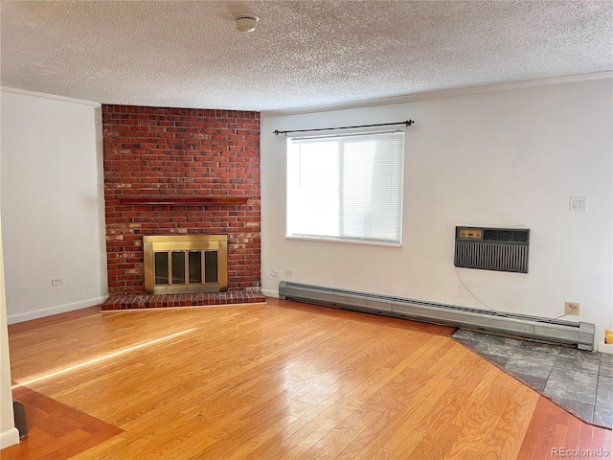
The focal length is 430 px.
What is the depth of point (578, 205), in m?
3.699
